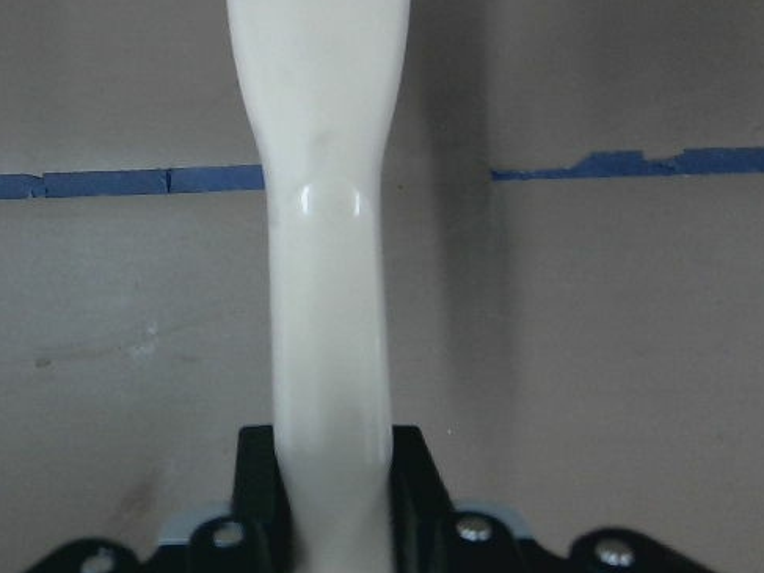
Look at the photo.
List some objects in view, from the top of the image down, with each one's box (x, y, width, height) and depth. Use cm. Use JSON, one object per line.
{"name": "blue tape", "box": [169, 165, 96, 28], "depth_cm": 28.6}
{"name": "blue tape", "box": [44, 170, 125, 28], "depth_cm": 28.8}

